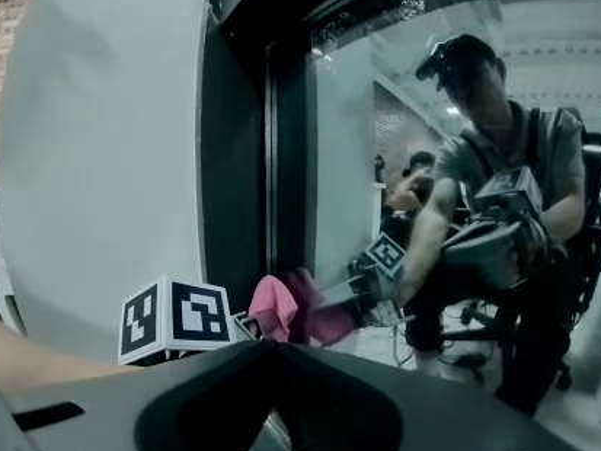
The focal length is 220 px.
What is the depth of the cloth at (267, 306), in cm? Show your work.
Actual size ≈ 6.3 cm
Endpoints: (252, 301), (294, 315)
Apparent size = √((294 - 252)² + (315 - 301)²) = 44 px
Depth = focal length · actual size / apparent size = 220 · 6.3 / 44 = 31.5 cm
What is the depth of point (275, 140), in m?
0.310
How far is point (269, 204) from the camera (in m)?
0.322
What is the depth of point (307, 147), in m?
0.360
